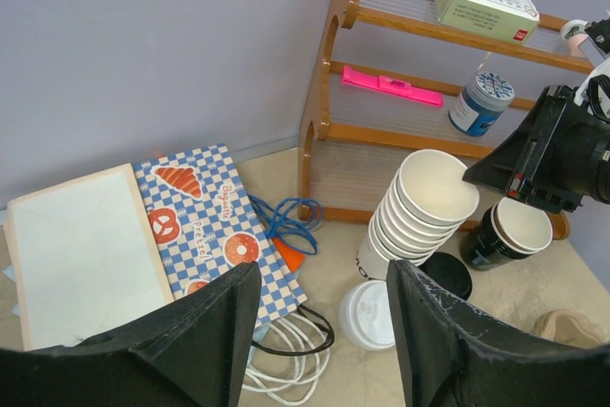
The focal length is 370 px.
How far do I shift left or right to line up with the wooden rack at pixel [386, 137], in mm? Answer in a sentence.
The lateral move that lines the hand up with the wooden rack at pixel [386, 137] is 64 mm to the right.
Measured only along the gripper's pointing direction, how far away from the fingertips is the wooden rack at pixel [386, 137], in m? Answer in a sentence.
To be level with the wooden rack at pixel [386, 137], the gripper must still advance 0.308 m.
